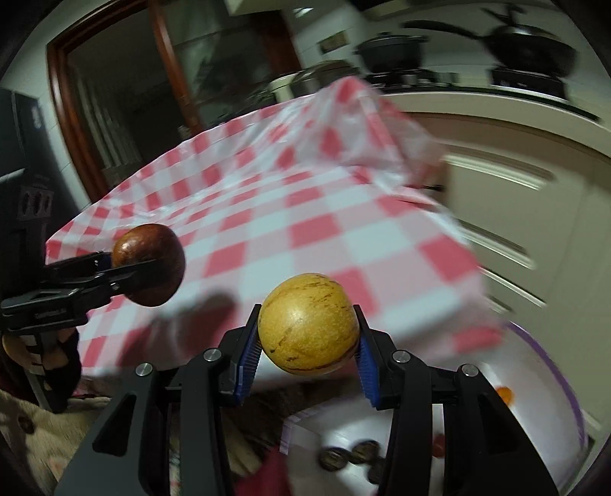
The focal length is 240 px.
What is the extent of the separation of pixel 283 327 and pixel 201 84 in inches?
99.13

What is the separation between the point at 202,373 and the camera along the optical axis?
65 mm

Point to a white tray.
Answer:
(535,366)

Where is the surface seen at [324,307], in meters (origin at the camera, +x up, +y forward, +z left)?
(-0.021, 0.089, -0.007)

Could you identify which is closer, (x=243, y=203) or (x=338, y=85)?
(x=338, y=85)

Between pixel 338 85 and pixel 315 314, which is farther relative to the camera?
pixel 338 85

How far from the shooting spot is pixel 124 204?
615mm

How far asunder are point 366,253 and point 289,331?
14.5cm

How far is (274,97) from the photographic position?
3.856 feet

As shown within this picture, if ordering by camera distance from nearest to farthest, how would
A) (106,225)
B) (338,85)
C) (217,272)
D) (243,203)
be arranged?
(217,272), (338,85), (243,203), (106,225)

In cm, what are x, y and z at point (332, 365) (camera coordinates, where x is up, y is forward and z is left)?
(-4.4, 8.5, -1.0)

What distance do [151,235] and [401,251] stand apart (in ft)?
0.678

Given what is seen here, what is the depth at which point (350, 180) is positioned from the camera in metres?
0.362

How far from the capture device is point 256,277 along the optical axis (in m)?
0.236

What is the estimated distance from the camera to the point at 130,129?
246.9cm

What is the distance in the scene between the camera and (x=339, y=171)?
417 mm

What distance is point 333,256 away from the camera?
8.89 inches
